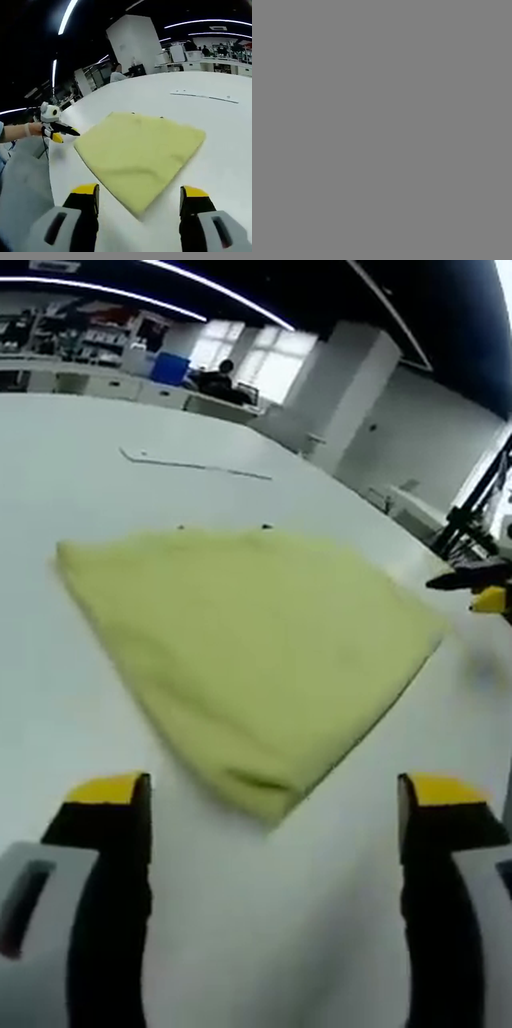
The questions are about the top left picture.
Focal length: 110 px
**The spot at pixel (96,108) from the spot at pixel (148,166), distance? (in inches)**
22.5 inches

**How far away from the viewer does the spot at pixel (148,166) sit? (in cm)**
17.7 centimeters

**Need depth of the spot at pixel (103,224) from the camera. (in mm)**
120 millimeters

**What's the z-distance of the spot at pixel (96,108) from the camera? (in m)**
0.676 meters

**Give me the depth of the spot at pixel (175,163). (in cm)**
15.8 centimeters

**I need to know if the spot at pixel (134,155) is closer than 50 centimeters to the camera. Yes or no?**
yes

